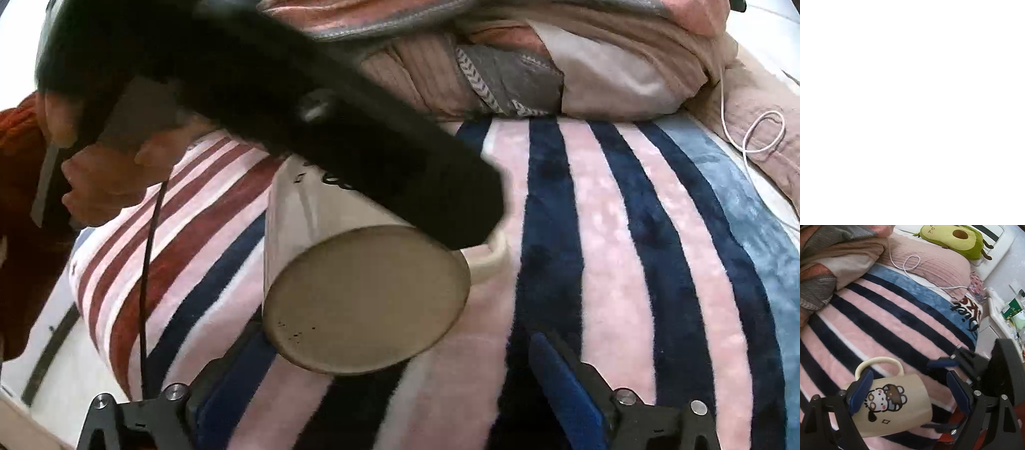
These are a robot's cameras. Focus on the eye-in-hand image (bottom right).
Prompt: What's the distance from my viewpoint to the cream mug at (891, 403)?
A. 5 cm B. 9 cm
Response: B.

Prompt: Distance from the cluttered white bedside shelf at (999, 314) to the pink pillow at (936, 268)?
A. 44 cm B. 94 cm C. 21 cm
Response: A.

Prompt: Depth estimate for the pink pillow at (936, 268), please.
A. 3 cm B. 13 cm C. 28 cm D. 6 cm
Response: C.

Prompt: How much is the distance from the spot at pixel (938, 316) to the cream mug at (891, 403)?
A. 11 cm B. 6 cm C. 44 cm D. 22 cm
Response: D.

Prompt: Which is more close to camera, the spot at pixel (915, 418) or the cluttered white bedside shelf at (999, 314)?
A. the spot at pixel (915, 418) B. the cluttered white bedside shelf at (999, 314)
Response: A.

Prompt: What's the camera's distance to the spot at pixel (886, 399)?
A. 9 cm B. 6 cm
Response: A.

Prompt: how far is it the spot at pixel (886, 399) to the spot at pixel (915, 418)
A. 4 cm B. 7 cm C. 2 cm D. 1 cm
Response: A.

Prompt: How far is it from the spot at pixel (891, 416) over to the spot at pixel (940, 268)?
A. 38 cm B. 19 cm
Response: A.

